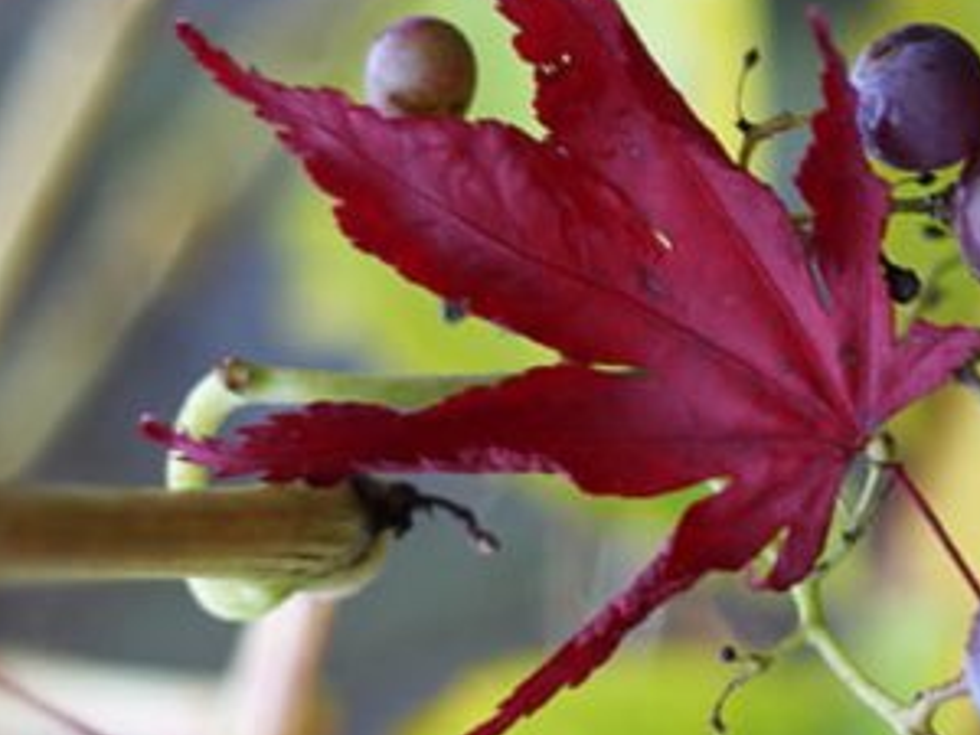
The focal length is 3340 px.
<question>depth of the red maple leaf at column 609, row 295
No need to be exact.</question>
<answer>Approximately 0.20 m.</answer>
